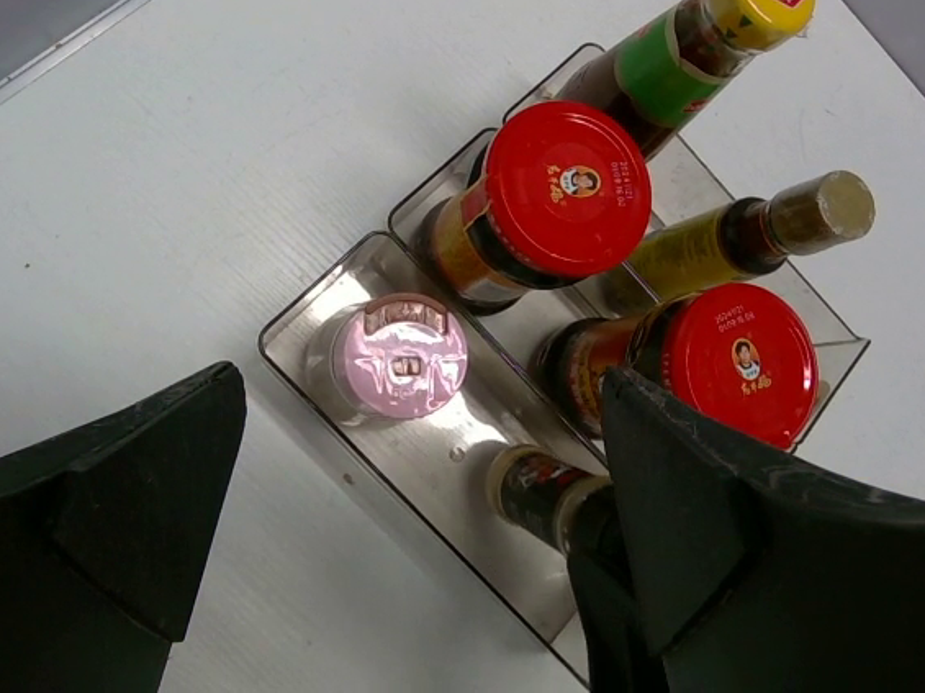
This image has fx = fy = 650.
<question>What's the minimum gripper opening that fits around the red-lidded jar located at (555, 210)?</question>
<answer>~0.058 m</answer>
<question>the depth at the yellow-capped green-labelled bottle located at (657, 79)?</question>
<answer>~0.239 m</answer>
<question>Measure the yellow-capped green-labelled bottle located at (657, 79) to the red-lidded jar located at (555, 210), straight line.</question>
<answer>~0.065 m</answer>
